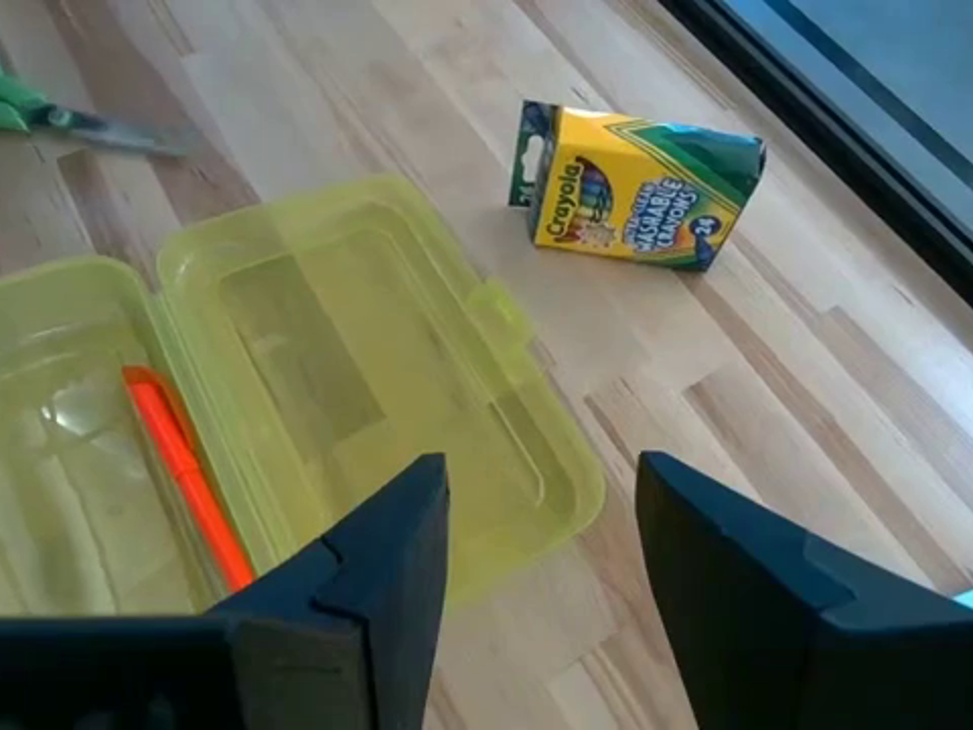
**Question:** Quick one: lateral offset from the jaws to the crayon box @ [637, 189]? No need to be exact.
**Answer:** 6 centimetres right.

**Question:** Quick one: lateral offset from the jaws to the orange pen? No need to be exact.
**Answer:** 16 centimetres left.

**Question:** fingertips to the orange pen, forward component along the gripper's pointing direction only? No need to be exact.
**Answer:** 18 centimetres forward.

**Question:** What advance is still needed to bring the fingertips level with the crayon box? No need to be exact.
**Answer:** 24 centimetres.

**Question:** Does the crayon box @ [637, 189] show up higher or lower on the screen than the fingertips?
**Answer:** The crayon box @ [637, 189] is higher in the camera image.

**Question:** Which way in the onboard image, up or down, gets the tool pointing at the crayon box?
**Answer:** Move up in the image.

